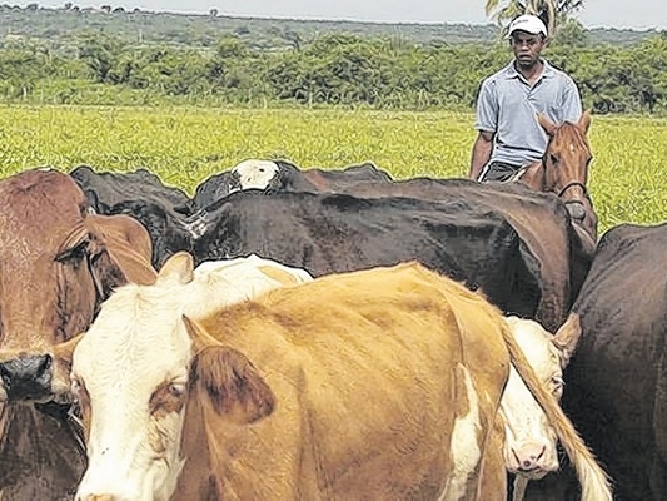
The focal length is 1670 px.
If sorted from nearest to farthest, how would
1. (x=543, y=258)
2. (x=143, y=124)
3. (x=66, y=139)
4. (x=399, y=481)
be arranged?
1. (x=399, y=481)
2. (x=543, y=258)
3. (x=66, y=139)
4. (x=143, y=124)

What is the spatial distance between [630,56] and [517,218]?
51.8 m

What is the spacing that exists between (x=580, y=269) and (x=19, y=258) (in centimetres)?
474

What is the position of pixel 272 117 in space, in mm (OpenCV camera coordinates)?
(-1777, -3862, 48288)

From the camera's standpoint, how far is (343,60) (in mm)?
63112

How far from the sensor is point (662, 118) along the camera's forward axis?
181 ft

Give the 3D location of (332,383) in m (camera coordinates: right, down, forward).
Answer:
(0.00, 0.40, 4.99)

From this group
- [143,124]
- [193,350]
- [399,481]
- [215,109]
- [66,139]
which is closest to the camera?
[193,350]

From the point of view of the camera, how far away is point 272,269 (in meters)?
6.33

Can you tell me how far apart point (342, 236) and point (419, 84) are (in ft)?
177

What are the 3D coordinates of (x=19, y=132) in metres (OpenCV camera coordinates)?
(-6.86, -2.58, 36.28)

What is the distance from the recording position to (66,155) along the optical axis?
1194 inches

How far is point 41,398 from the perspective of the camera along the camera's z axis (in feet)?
17.1

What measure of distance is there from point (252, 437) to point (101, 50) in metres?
68.0

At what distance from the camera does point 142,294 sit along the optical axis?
4425mm

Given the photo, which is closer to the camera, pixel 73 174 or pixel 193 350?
pixel 193 350

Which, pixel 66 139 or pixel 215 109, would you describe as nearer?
pixel 66 139

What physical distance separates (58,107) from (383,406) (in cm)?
4840

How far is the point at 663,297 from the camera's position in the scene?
23.5 ft

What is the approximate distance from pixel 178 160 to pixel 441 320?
2446cm

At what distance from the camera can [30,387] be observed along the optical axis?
520 centimetres

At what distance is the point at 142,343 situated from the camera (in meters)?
4.25

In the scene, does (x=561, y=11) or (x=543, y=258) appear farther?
(x=561, y=11)
